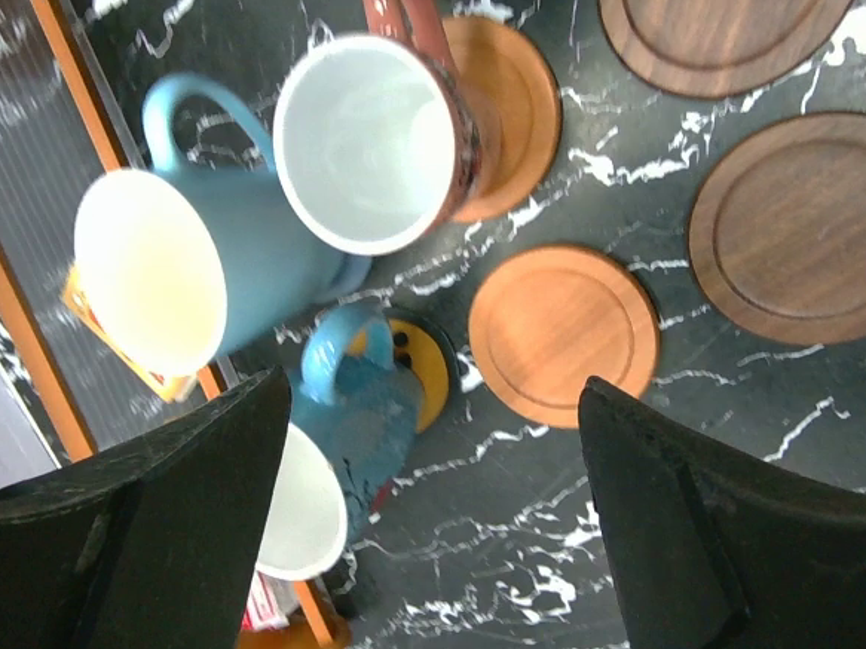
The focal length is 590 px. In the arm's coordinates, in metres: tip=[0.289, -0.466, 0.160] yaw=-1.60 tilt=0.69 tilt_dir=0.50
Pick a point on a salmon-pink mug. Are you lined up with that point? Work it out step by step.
Salmon-pink mug: at (386, 144)
Where the gripper would land, going straight down: (547, 278)
Gap right in the image ~ -0.058 m
Gap up in the image ~ 0.058 m
Image right, in the arm's axes = (cos(yaw), sin(yaw)) = (cos(-1.60), sin(-1.60)) = (-0.029, -1.000)
Image up, in the arm's axes = (-sin(yaw), cos(yaw)) = (1.000, -0.029)
Move = gap right * image right + gap up * image up = -0.058 * (-0.029, -1.000) + 0.058 * (1.000, -0.029) = (0.060, 0.056) m
Goal = tip + move = (0.289, -0.466) + (0.060, 0.056) = (0.349, -0.410) m
Length of the move = sqrt(0.060**2 + 0.056**2) = 0.082 m
Lined up (within 0.02 m)? 0.082 >= 0.02, so no
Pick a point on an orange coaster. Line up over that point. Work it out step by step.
Orange coaster: at (559, 317)
Where the gripper would land, going straight down: (547, 278)
Gap right in the image ~ 0.006 m
Gap up in the image ~ -0.018 m
Image right, in the arm's axes = (cos(yaw), sin(yaw)) = (cos(-1.60), sin(-1.60)) = (-0.029, -1.000)
Image up, in the arm's axes = (-sin(yaw), cos(yaw)) = (1.000, -0.029)
Move = gap right * image right + gap up * image up = 0.006 * (-0.029, -1.000) + (-0.018) * (1.000, -0.029) = (-0.018, -0.005) m
Goal = tip + move = (0.289, -0.466) + (-0.018, -0.005) = (0.271, -0.471) m
Length of the move = sqrt((-0.018)**2 + (-0.005)**2) = 0.019 m
Lined up before the move (within 0.02 m)? 0.019 < 0.02, so yes
